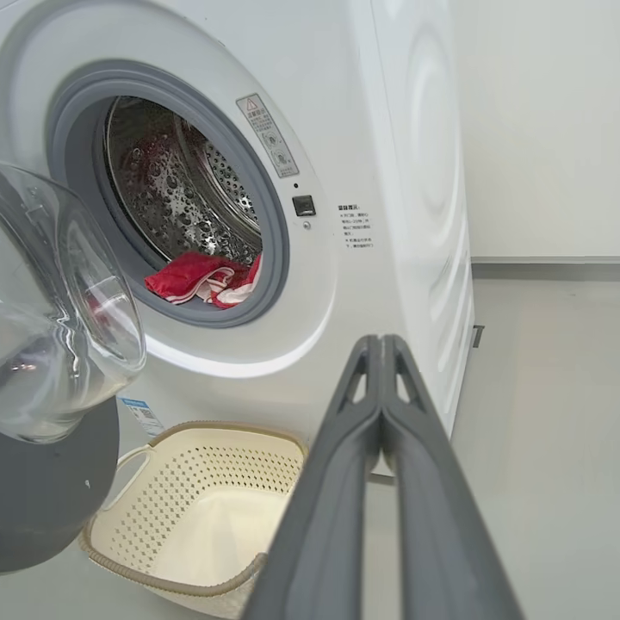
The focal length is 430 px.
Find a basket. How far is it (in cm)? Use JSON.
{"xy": [182, 532], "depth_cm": 64.0}
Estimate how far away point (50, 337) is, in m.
0.33
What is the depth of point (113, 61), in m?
0.38
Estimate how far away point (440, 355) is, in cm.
59.0
